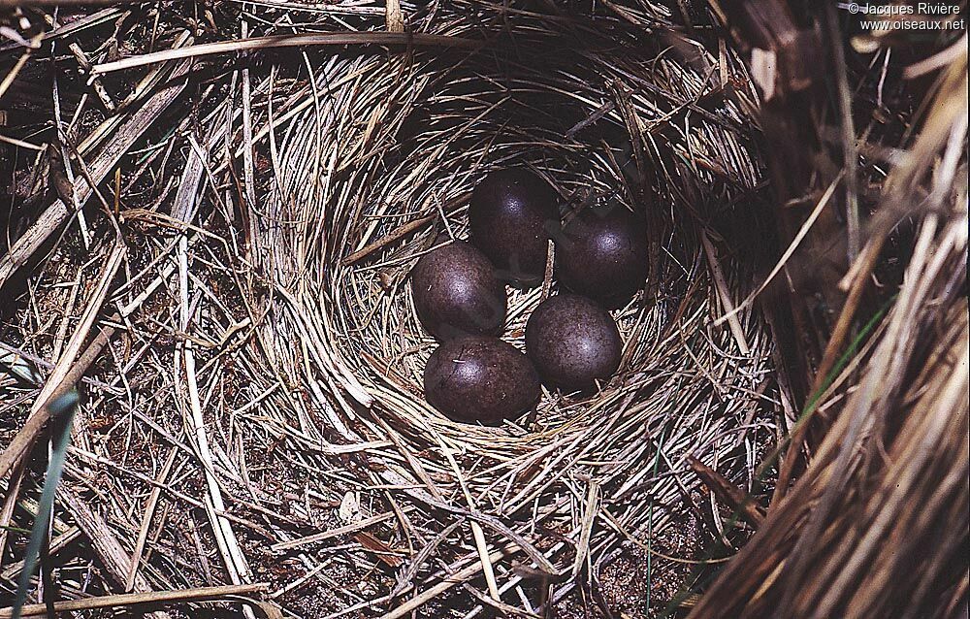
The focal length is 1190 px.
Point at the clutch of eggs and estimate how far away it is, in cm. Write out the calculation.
Location: (522, 261)
Endpoints: (440, 410), (617, 205)
Size in pixels = √((617 - 440)² + (410 - 205)²) = 271 px
Actual size ≈ 4.7 cm
Distance = focal length · actual size / size in pixels = 1190 · 4.7 / 271 = 20.6 cm
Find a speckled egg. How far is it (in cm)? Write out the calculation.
Location: (480, 380)
Endpoints: (424, 374), (540, 388)
Size in pixels = √((540 - 424)² + (388 - 374)²) = 117 px
Actual size ≈ 2.0 cm
Distance = focal length · actual size / size in pixels = 1190 · 2.0 / 117 = 20.3 cm
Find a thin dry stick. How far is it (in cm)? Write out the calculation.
Location: (292, 44)
Endpoints: (91, 70), (478, 41)
Size in pixels = √((478 - 91)² + (70 - 41)²) = 388 px
Actual size ≈ 6.2 cm
Distance = focal length · actual size / size in pixels = 1190 · 6.2 / 388 = 19.0 cm
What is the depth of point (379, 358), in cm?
21.0
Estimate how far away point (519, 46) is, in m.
0.201
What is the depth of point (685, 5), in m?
0.190
